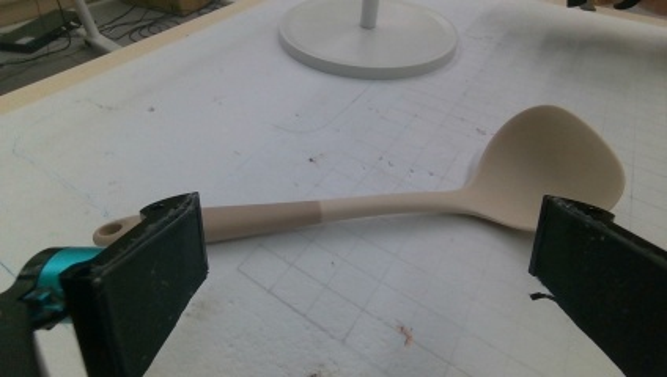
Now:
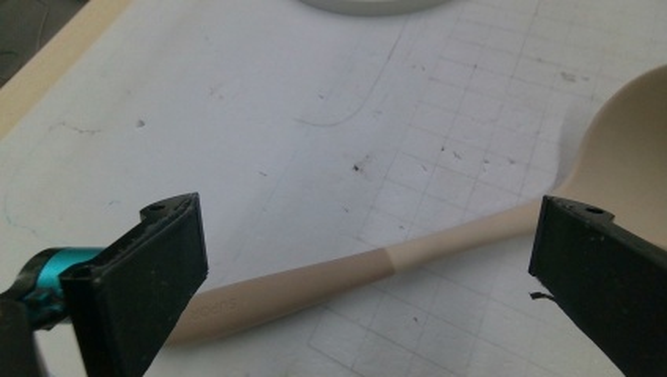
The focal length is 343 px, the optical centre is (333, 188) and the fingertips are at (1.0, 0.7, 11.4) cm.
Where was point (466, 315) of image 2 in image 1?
[374, 266]
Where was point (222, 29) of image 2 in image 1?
[235, 66]
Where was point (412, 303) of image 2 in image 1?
[332, 252]
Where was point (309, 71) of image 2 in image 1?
[292, 99]
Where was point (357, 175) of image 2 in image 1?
[311, 164]
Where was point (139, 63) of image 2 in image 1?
[164, 75]
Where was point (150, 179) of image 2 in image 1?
[145, 144]
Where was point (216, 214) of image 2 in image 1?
[192, 172]
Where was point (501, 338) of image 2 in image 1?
[400, 285]
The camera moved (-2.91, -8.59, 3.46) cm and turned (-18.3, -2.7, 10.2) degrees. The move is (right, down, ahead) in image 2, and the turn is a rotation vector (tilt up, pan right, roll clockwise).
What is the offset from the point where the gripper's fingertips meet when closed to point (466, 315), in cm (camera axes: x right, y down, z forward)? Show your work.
Match in image 1: (374, 266)
Lens distortion: small
Without the rotation = (374, 266) rotated by (18.3, 2.7, -10.2) degrees = (393, 146)
Shift in y = 146 - 315 = -169 px
Pixels from centre = 146 - 188 = -42 px
Depth = (focal length · move down - pixels from centre · move ahead) / shift = (343 · (-8.59) - (-42) · 3.46) / (-169) = (-2946.37 - (-145.32)) / (-169) = -2801.05 / (-169) = 16.6 cm
Right of the camera = (x - centre x) · depth / focal length = (466 - 333) · 16.6 / 343 = 6.4 cm
Down from the camera = (y - centre y) · depth / focal length = (315 - 188) · 16.6 / 343 = 6.1 cm
Offset = (right, down, depth) - fingertips = (6.4, 6.1, 16.6) - (1.0, 0.7, 11.4) = (5.4, 5.4, 5.2) cm
Between the fingers? no
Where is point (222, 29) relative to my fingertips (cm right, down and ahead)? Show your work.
Match in image 1: (235, 66)
Lens distortion: small
Without the rotation = (235, 66) rotated by (18.3, 2.7, -10.2) degrees = (202, -52)
Shift in y = -52 - 29 = -81 px
Pixels from centre = -52 - 188 = -240 px
Depth = (focal length · move down - pixels from centre · move ahead) / shift = (343 · (-8.59) - (-240) · 3.46) / (-81) = (-2946.37 - (-830.4)) / (-81) = -2115.97 / (-81) = 26.1 cm
Right of the camera ≈ -8.6 cm
Down from the camera ≈ -12.3 cm
Offset = (right, down, depth) - fingertips = (-8.6, -12.3, 26.1) - (1.0, 0.7, 11.4) = (-9.6, -13.0, 14.7) cm
Between the fingers? no
